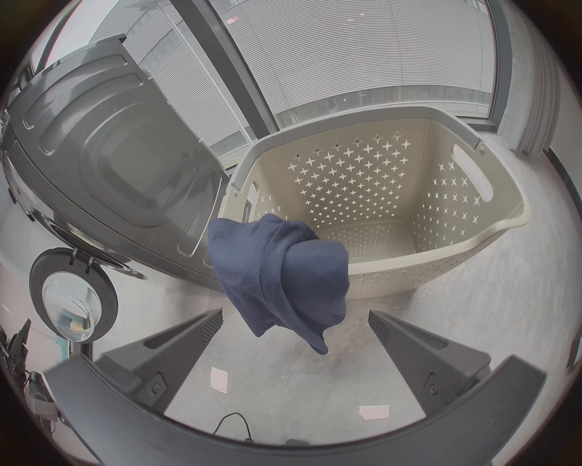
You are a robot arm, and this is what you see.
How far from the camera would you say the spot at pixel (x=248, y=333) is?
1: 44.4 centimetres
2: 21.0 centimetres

1: 44.4 centimetres

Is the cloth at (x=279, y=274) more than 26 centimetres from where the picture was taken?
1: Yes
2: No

2: No

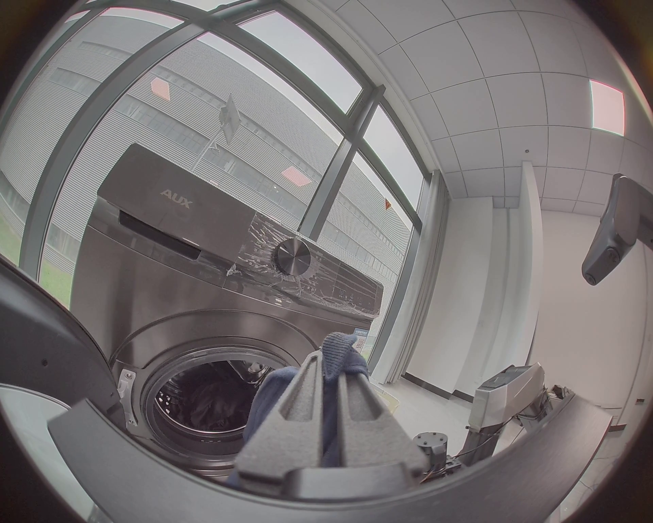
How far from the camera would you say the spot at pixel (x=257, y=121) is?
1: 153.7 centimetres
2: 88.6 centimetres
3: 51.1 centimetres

2: 88.6 centimetres

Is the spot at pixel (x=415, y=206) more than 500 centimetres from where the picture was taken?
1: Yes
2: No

2: No

